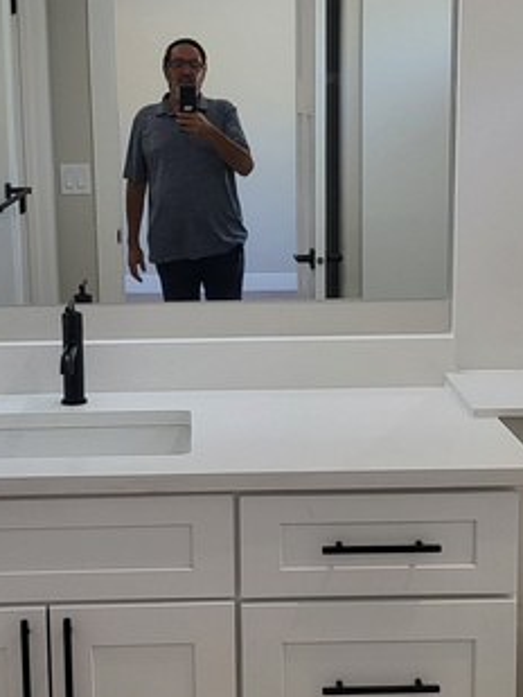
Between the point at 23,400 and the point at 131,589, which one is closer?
the point at 131,589

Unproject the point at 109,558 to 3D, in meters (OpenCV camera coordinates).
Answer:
(-0.25, 0.34, 1.86)

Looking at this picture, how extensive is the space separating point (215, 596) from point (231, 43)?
3.59 feet

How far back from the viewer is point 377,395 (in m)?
2.32

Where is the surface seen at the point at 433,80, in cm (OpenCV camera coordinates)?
(35, -55, 228)

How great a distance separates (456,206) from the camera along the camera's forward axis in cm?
231

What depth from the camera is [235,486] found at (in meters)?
1.84

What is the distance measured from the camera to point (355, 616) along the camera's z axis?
6.21 feet

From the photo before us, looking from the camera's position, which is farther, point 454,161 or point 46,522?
point 454,161

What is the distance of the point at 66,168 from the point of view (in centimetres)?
230

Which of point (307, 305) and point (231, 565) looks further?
point (307, 305)

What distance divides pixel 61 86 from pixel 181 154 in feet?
0.93

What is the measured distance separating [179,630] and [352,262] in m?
0.87

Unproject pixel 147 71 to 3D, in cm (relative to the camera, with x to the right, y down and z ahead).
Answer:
(-23, -57, 226)

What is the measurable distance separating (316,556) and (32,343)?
82cm

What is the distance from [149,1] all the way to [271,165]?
0.42m

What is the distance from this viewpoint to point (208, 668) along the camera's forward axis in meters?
1.90

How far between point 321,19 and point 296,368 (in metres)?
0.73

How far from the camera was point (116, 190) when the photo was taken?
7.61 feet

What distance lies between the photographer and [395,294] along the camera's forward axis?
236 centimetres

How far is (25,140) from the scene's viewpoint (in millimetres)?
2294
